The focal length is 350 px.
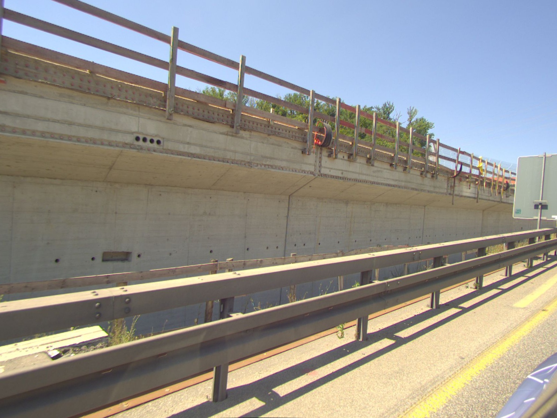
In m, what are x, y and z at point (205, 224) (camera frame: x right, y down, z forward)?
(-1.82, 0.38, 8.59)

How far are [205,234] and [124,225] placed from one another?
2.05 metres

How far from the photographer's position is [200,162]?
7344mm

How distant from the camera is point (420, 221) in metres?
17.1

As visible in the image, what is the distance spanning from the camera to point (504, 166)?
76.5 ft

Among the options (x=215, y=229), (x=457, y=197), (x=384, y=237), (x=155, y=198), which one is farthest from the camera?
(x=457, y=197)

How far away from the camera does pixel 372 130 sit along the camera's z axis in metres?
11.7

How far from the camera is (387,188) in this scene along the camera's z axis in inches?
520

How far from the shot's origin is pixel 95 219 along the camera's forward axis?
22.2 ft

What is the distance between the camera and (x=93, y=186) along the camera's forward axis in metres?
6.70

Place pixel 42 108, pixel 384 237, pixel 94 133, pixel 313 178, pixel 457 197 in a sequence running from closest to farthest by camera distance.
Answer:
1. pixel 42 108
2. pixel 94 133
3. pixel 313 178
4. pixel 384 237
5. pixel 457 197

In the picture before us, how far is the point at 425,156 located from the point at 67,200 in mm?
13183

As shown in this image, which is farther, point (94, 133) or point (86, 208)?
point (86, 208)

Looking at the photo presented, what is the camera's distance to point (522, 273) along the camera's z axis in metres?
8.21

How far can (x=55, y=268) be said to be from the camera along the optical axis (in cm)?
629

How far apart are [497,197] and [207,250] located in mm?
21532

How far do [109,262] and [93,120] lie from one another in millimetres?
2825

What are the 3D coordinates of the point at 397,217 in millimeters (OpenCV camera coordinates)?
(5263, 354, 15597)

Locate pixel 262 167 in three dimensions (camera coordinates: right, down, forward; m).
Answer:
(-0.39, -0.99, 8.46)

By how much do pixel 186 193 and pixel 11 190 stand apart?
3.41 metres

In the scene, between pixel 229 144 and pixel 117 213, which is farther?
pixel 229 144

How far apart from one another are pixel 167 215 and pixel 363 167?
6692mm

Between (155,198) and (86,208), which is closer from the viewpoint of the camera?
(86,208)
